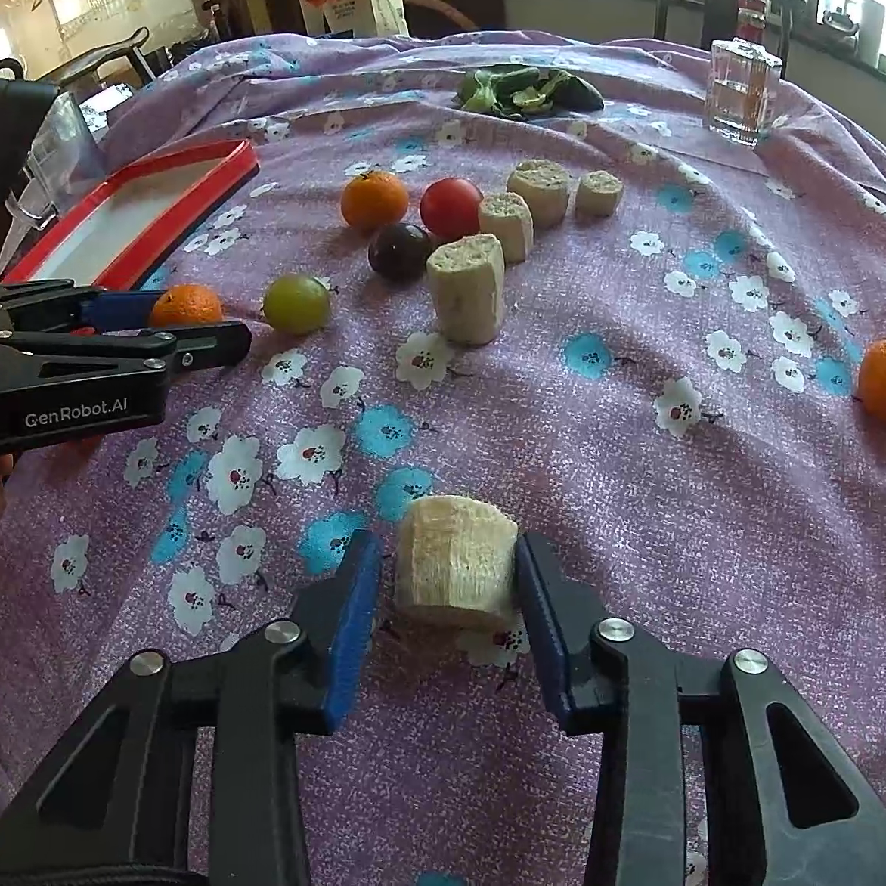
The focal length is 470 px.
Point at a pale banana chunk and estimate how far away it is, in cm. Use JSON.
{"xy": [456, 562], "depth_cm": 10.8}
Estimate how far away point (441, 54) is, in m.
0.513
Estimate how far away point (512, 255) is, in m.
0.201
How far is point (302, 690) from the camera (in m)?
0.066
